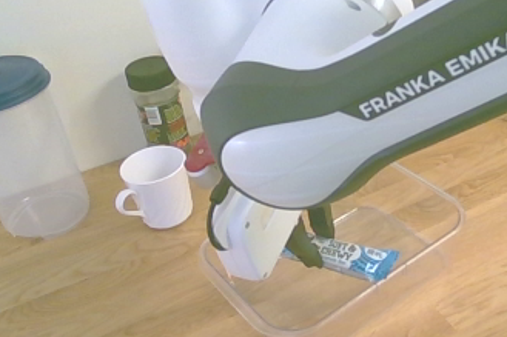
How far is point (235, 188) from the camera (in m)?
0.469
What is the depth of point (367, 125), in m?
0.297
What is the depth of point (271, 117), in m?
0.305
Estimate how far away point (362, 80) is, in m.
0.280
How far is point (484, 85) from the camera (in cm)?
26.9
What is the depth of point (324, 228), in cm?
62.1
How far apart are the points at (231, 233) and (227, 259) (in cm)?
3.6
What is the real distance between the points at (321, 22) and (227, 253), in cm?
21.9
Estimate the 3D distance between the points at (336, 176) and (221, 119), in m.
0.069
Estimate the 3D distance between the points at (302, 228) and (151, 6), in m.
0.255
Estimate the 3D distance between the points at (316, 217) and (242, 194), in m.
0.154
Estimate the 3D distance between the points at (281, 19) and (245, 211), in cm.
16.7
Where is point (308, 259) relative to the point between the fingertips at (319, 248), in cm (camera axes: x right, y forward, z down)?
-1.0, -2.2, 0.8
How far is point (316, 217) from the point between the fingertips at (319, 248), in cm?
4.0
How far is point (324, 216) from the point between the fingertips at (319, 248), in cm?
4.5
